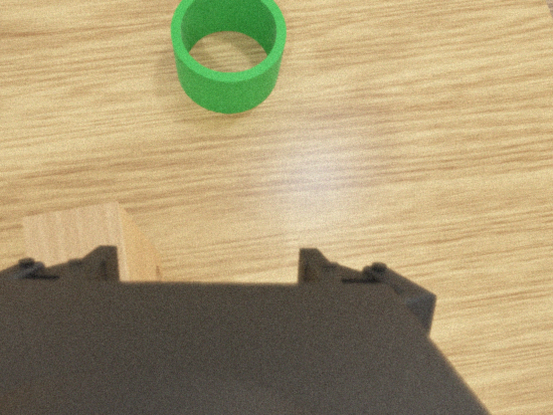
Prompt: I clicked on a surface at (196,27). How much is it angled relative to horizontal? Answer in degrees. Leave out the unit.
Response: 90

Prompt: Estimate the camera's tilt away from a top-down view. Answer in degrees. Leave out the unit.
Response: 18

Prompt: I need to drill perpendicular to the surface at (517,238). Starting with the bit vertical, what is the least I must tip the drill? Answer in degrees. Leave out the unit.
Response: 0

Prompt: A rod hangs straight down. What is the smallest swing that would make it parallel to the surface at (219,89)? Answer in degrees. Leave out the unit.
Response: 0

